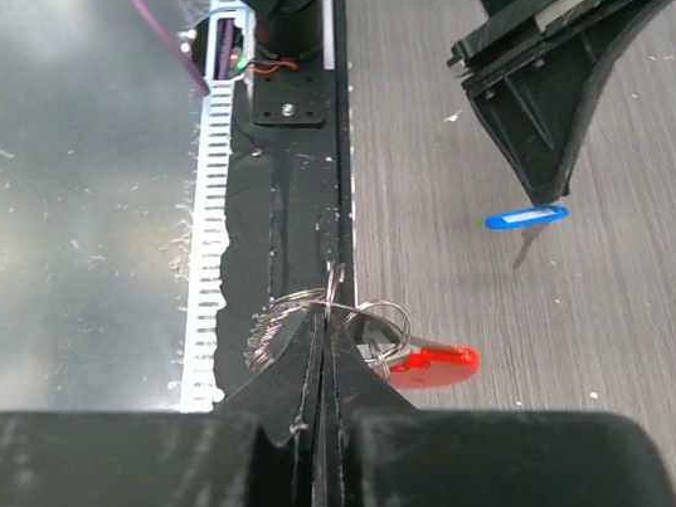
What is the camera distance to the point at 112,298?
15.88 inches

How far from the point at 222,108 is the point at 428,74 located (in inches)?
8.12

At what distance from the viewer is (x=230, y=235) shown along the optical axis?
42.7 cm

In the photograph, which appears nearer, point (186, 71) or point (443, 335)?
point (443, 335)

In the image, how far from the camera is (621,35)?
0.226 meters

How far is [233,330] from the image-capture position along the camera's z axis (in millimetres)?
397

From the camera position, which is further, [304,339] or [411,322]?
[411,322]

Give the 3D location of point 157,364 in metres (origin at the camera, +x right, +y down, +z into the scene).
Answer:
(-0.143, 0.088, 0.386)

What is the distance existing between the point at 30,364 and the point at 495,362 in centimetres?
37.2

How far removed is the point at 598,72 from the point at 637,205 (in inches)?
10.35

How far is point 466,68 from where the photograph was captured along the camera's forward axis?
25.9 centimetres

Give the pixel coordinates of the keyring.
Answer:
(300, 302)

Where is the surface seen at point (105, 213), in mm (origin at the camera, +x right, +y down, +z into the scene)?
(-205, -35, 430)

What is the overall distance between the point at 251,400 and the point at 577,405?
0.376 m

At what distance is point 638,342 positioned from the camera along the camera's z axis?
0.406 m

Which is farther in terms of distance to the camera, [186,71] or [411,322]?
[186,71]

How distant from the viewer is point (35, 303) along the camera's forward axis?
40.0 centimetres

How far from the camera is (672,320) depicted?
1.356 feet
